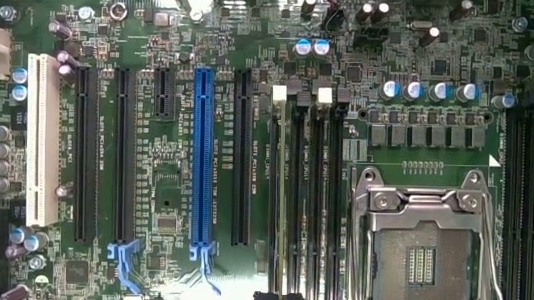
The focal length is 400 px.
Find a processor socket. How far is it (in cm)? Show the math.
Pixel: (426, 287)
Edges: (349, 262), (495, 266)
Apparent size = √((495 - 349)² + (266 - 262)²) = 146 px
True size ≈ 7.7 cm
Depth = focal length × true size / apparent size = 400 × 7.7 / 146 = 21.1 cm
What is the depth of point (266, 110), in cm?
20.7
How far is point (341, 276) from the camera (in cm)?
20.8
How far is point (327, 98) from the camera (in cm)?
18.9
